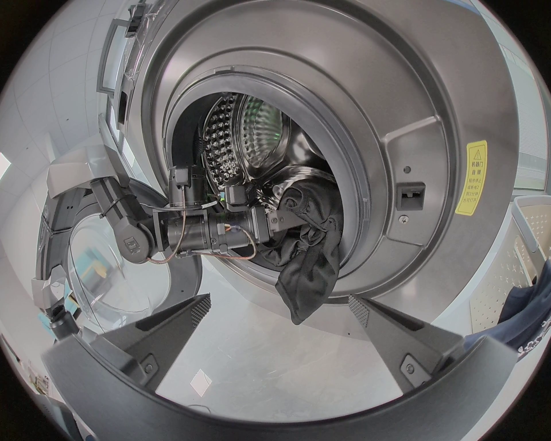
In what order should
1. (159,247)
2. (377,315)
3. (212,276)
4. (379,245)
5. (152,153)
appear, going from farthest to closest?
(212,276), (152,153), (159,247), (379,245), (377,315)

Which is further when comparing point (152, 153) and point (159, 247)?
point (152, 153)

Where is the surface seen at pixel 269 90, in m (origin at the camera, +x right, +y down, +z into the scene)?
(-0.004, -0.092, 0.085)

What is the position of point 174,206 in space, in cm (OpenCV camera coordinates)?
(-12.2, -1.7, 15.8)

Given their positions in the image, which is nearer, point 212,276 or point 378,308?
point 378,308

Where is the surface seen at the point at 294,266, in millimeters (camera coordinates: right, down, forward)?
(29, 73, 233)

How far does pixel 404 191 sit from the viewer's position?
8.8cm

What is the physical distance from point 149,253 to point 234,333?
1.713ft

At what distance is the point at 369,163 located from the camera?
0.090 m

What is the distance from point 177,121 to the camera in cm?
14.3

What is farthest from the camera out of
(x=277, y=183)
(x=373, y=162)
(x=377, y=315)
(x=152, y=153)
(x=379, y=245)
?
(x=277, y=183)

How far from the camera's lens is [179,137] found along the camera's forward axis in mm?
179

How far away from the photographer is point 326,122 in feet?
0.280

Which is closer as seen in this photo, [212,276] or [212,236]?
[212,236]

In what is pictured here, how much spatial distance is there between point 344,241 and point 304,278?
0.281 feet

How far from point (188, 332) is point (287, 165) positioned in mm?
444

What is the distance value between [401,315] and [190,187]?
21.4cm

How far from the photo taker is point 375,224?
116 mm

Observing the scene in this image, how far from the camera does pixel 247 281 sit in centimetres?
38.2

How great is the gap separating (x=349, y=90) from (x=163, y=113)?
0.772 ft

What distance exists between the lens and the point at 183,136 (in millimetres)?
187

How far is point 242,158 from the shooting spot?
513mm

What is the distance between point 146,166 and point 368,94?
1.351ft
